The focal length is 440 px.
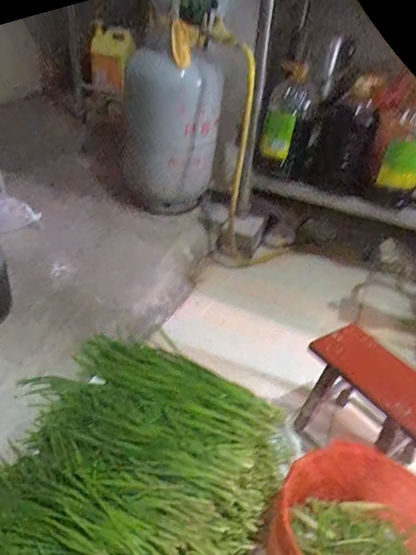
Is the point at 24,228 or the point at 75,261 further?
the point at 24,228

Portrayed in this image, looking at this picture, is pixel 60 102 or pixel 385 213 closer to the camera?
pixel 385 213

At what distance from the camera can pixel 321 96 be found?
1.581m

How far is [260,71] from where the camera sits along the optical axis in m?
1.330

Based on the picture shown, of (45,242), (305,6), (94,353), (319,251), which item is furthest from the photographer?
(319,251)

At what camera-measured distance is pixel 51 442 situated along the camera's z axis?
92.0 cm

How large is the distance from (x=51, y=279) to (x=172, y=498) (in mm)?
818

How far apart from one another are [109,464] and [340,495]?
1.474 feet

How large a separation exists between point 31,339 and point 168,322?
384 millimetres

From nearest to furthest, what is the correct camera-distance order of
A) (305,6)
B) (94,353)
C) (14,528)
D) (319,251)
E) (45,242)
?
(14,528) < (94,353) < (45,242) < (305,6) < (319,251)

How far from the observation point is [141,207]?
155.1 centimetres

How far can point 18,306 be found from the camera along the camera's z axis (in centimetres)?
115.1

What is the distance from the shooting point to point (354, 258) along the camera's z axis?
5.262 ft

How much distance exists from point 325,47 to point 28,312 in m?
1.258

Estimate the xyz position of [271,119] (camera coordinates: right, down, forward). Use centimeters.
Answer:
(19.8, -49.6, 139.6)

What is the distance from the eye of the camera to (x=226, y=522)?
75.1cm

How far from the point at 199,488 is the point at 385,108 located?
113.8cm

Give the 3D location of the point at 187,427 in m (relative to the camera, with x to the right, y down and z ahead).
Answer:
(-0.041, 0.308, 0.916)

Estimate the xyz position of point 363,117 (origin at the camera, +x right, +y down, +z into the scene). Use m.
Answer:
(0.466, -0.478, 1.333)

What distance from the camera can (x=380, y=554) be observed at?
29.27 inches

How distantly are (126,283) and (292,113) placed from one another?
0.730m

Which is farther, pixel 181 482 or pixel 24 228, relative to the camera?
pixel 24 228

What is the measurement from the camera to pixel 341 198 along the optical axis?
4.914 ft
